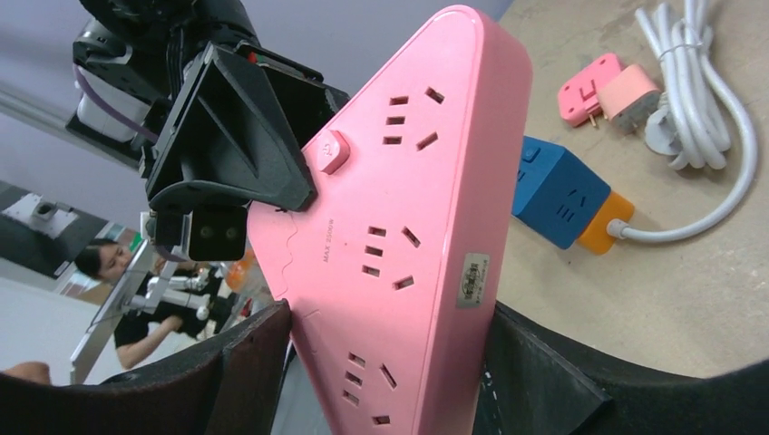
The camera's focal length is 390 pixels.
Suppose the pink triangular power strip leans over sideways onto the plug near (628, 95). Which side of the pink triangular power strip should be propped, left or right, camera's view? right
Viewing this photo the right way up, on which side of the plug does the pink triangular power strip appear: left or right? left
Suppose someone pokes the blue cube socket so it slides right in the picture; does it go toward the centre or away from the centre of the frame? away from the centre
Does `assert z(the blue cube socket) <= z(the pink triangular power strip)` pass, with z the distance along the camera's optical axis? no
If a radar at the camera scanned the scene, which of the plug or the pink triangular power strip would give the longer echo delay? the plug
